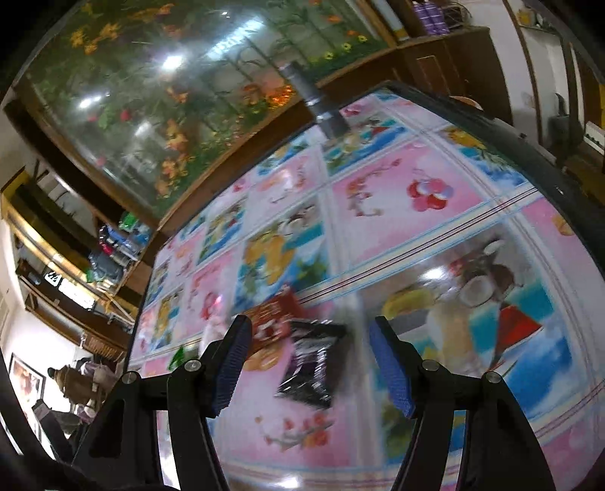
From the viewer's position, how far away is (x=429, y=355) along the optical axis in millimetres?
116

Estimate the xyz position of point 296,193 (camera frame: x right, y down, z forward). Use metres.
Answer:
(-0.017, -0.092, 0.314)

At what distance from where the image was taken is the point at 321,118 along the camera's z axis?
32.9cm

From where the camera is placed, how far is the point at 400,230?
0.179m

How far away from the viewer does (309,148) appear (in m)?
0.385

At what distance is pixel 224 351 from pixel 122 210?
185.5 centimetres

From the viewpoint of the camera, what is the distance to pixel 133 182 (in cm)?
113.3

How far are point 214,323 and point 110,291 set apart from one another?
2.102 m

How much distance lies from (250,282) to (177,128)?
1210 mm

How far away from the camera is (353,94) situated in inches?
36.88

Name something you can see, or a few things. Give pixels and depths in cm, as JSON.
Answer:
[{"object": "green packet", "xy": [177, 357], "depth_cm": 24.8}, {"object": "pink packet", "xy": [213, 327], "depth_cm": 21.7}, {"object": "dark packet", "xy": [312, 367], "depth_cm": 14.0}, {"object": "red packet", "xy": [274, 319], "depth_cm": 18.2}, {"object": "grey metal flashlight", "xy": [318, 102], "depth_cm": 30.8}]

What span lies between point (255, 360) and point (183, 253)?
404mm

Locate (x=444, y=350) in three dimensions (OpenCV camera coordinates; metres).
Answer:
(0.079, 0.053, 0.112)

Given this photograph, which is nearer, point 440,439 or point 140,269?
point 440,439

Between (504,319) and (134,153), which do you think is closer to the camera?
(504,319)

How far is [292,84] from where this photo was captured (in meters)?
0.290

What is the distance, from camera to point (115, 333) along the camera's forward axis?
268.4 cm

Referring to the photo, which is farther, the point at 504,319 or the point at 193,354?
the point at 193,354
